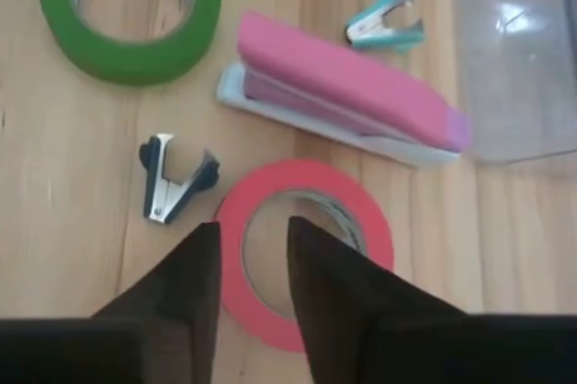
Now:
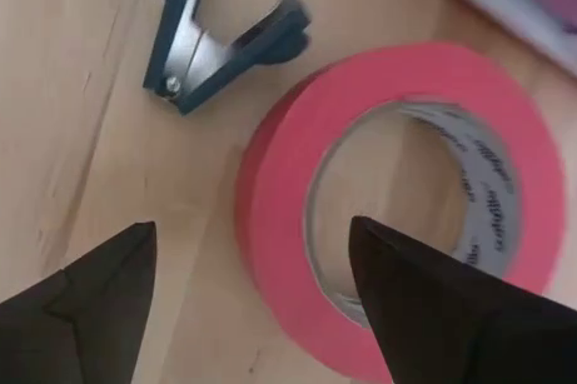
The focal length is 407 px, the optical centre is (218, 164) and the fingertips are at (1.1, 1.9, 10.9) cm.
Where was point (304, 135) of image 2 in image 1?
[230, 222]
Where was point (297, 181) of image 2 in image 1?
[232, 247]
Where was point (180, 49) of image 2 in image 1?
[159, 193]
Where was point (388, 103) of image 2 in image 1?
[270, 195]
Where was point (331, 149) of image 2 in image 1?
[246, 226]
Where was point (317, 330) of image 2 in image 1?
[265, 327]
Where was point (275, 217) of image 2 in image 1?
[226, 268]
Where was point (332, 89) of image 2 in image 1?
[240, 195]
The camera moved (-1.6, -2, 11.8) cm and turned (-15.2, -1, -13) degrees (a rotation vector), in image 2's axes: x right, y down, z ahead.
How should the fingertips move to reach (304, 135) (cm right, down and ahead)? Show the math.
Match in image 1: (230, 222)
Lens distortion: small
Corrected for the turn = (230, 222) rotated by (15.2, 1, 13) degrees = (236, 116)
Disparity in x = 236 − 304 = -68 px
Pixels from centre = 236 − 218 = 18 px
Depth = (focal length × move right − pixels from centre × move ahead) / disparity = (407 × (-1.6) − 18 × 11.8) / (-68) = (-651.2 − 212.4) / (-68) = -863.6 / (-68) = 12.7 cm
Right of the camera = (x − centre x) × depth / focal length = (304 − 218) × 12.7 / 407 = 2.7 cm
Down from the camera = (y − centre y) × depth / focal length = (135 − 164) × 12.7 / 407 = -0.9 cm
Offset = (right, down, depth) − fingertips = (2.7, -0.9, 12.7) − (1.1, 1.9, 10.9) = (1.6, -2.8, 1.8) cm
Would closing now pinch that exact spot? no
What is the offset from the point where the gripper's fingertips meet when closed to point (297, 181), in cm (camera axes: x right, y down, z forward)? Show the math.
Match in image 1: (232, 247)
Lens distortion: small
Corrected for the turn = (232, 247) rotated by (15.2, 1, 13) degrees = (232, 141)
Disparity in x = 232 − 297 = -65 px
Pixels from centre = 232 − 218 = 14 px
Depth = (focal length × move right − pixels from centre × move ahead) / disparity = (407 × (-1.6) − 14 × 11.8) / (-65) = (-651.2 − 165.2) / (-65) = -816.4 / (-65) = 12.6 cm
Right of the camera = (x − centre x) × depth / focal length = (297 − 218) × 12.6 / 407 = 2.4 cm
Down from the camera = (y − centre y) × depth / focal length = (181 − 164) × 12.6 / 407 = 0.5 cm
Offset = (right, down, depth) − fingertips = (2.4, 0.5, 12.6) − (1.1, 1.9, 10.9) = (1.3, -1.4, 1.7) cm
Would closing now pinch that exact spot? no
